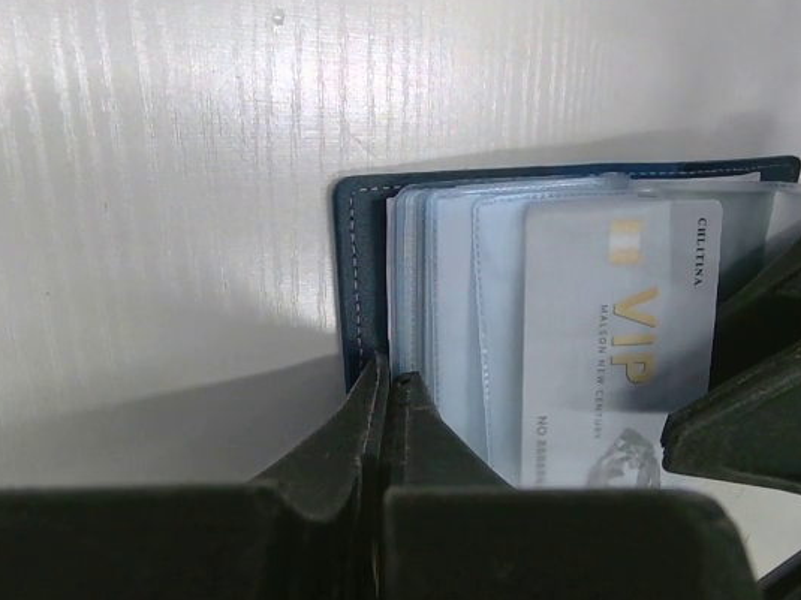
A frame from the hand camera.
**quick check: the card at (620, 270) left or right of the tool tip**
right

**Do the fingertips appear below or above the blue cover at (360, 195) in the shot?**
below

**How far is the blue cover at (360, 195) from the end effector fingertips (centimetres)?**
4.8

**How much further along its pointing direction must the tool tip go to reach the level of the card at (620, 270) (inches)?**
0.8

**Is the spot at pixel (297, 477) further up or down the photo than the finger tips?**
down

